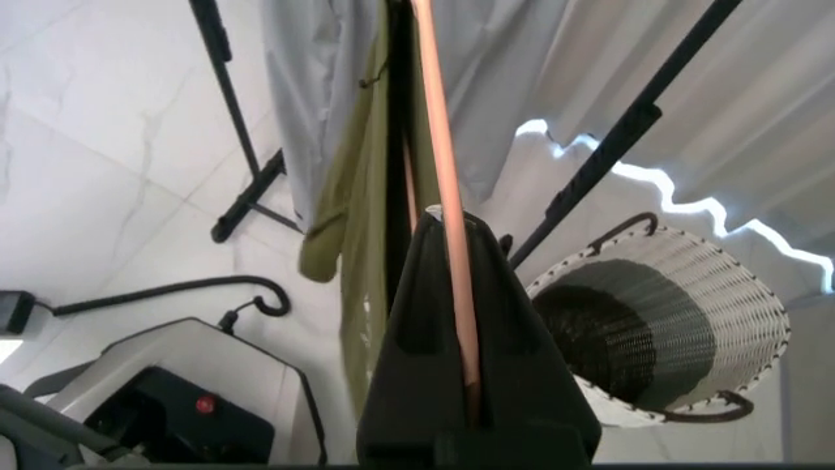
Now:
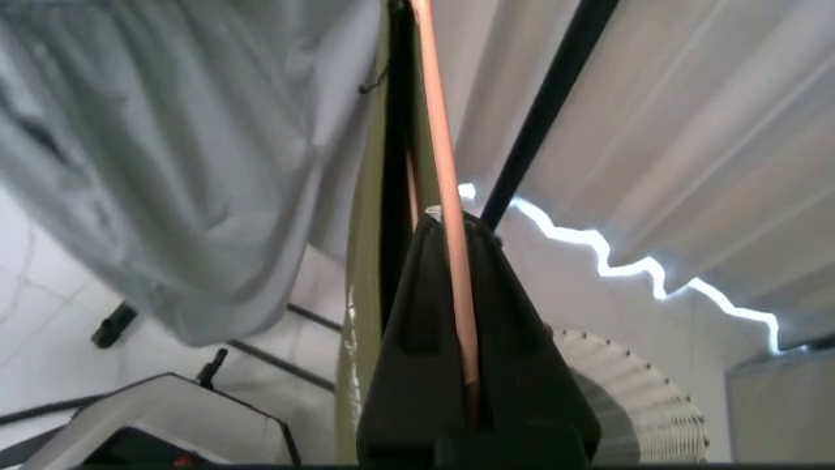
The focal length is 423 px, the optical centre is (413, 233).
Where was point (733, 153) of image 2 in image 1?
[824, 85]
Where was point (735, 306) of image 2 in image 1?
[792, 247]
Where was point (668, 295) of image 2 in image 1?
[728, 234]
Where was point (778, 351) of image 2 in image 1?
[830, 290]
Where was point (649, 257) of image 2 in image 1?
[711, 198]
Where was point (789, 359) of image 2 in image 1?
out of view
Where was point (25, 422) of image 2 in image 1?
[161, 298]
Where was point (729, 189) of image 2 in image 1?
[811, 125]
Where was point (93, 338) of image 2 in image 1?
[212, 232]
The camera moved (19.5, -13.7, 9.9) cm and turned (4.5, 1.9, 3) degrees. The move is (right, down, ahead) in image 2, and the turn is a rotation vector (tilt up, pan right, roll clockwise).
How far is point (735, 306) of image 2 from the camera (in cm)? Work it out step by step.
Same point in image 1: (792, 247)
Lens distortion: small
Corrected for the turn = (792, 247) rotated by (-4.5, -1.9, -3) degrees = (770, 260)
Shift in y = 260 - 306 = -46 px
Pixels from centre = 260 - 233 = 27 px
Depth = (focal length * move down - pixels from centre * move ahead) / shift = (423 * (-13.7) - 27 * 9.9) / (-46) = (-5795.1 - 267.3) / (-46) = -6062.4 / (-46) = 131.8 cm
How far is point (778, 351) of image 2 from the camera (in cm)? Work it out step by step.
Same point in image 1: (830, 290)
Lens distortion: too large to triangulate
Depth: about 123.8 cm
